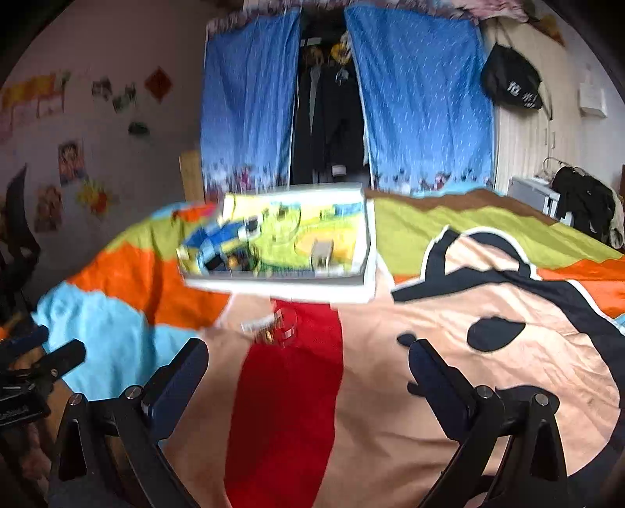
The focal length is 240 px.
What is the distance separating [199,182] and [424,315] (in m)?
1.73

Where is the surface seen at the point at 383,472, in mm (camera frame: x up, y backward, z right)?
(-169, -143, 64)

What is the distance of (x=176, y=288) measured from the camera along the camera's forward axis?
407 mm

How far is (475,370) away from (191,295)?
0.45 meters

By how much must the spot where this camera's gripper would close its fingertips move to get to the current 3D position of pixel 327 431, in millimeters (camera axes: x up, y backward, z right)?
(-110, -56, 16)

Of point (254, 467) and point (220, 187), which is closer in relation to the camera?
point (254, 467)

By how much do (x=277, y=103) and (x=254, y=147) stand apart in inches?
10.97

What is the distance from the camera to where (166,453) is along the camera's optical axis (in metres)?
0.16

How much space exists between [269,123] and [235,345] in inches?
45.64

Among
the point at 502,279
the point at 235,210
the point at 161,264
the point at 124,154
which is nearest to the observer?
the point at 502,279

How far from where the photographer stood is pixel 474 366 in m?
0.23

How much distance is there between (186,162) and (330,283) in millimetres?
1709

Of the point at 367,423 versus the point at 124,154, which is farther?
the point at 124,154

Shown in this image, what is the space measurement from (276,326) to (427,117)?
1.12 m

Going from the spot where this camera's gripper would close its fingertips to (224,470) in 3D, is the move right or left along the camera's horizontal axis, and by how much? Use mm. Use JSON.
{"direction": "left", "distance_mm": 79}

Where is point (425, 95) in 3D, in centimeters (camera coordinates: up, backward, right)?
(82.3, -79.8, 54.7)

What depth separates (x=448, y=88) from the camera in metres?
0.73

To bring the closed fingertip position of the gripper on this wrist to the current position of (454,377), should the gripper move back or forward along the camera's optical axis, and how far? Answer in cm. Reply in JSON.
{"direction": "back", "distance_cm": 5.9}

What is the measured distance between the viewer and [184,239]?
0.58 m

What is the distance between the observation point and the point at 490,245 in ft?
1.22

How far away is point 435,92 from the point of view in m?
0.77

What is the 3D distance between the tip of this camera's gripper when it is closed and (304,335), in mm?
205

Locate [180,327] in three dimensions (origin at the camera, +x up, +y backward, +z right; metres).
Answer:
(-0.081, -0.313, -0.188)

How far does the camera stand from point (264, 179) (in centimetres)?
123.3

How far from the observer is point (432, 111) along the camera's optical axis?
824mm

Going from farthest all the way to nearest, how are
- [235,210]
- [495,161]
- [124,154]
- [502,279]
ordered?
[124,154], [495,161], [235,210], [502,279]
